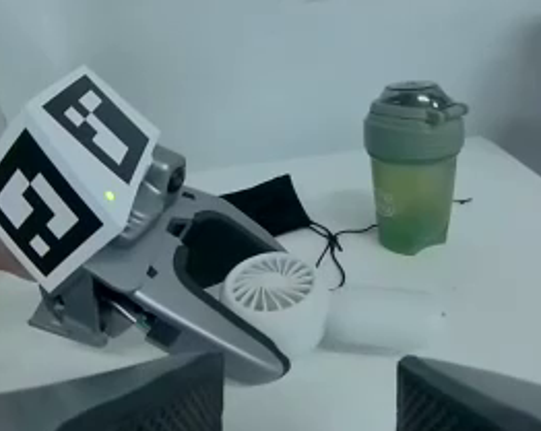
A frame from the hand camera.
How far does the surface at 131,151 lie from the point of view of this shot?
6.2 inches
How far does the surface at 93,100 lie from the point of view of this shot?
5.8 inches
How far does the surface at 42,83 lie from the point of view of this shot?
22.4 inches
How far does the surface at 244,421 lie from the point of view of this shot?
7.1 inches
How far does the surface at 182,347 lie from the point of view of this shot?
6.4 inches
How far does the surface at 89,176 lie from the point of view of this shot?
4.9 inches
